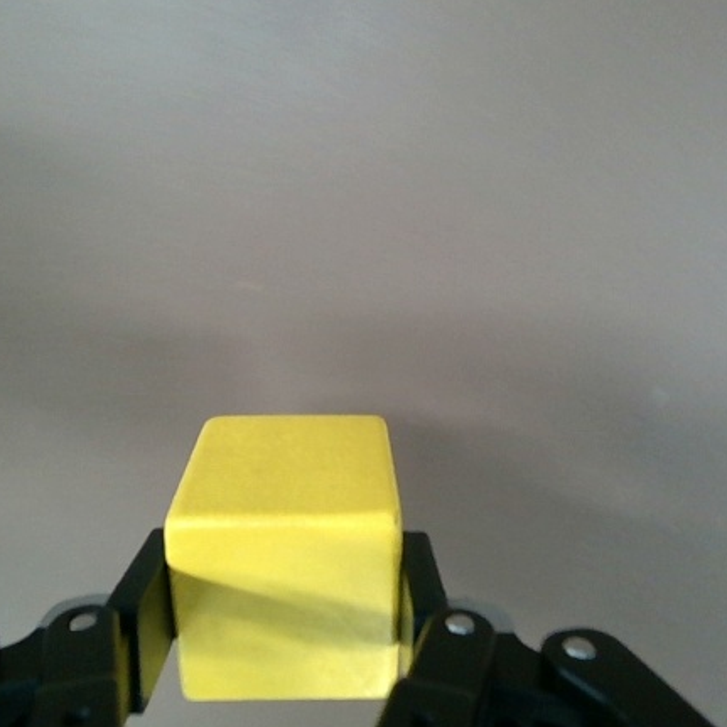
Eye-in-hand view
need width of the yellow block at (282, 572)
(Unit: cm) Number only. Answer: 4.9
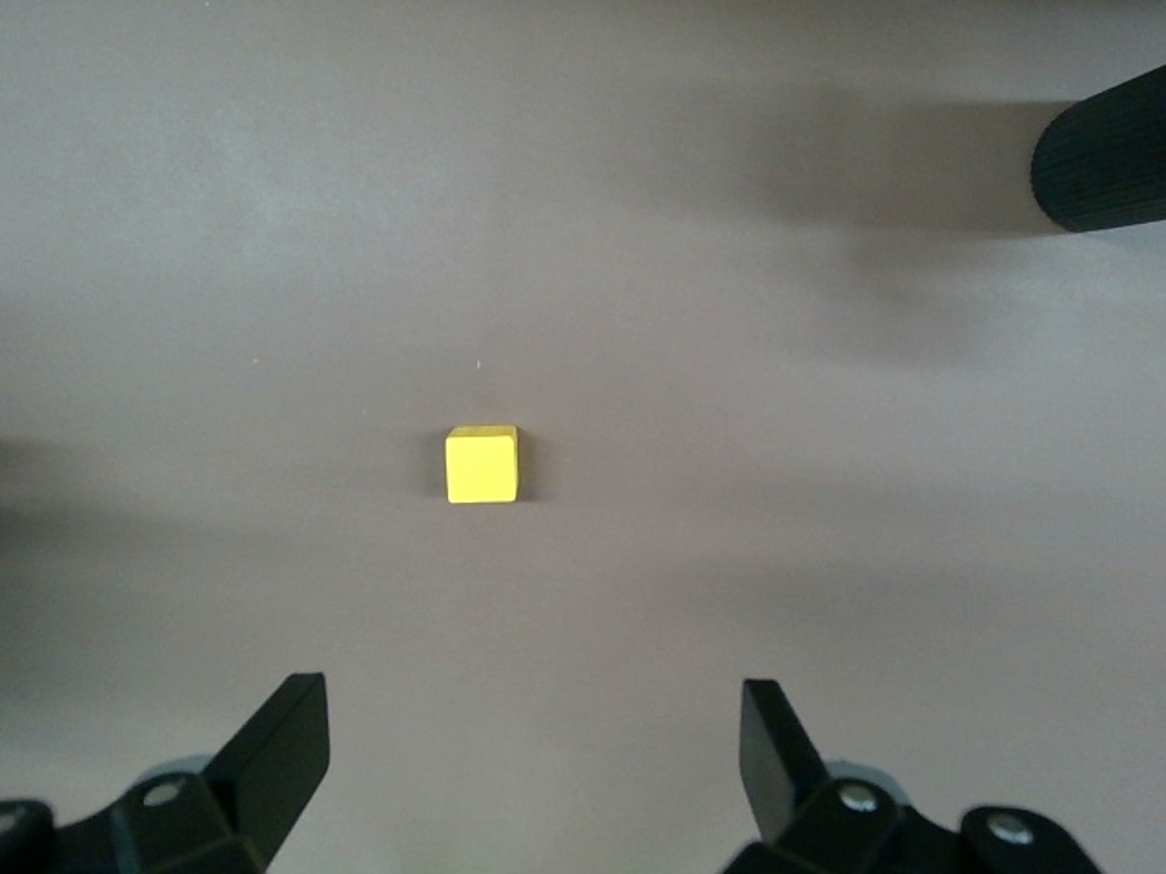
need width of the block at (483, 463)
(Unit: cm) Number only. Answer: 5.3
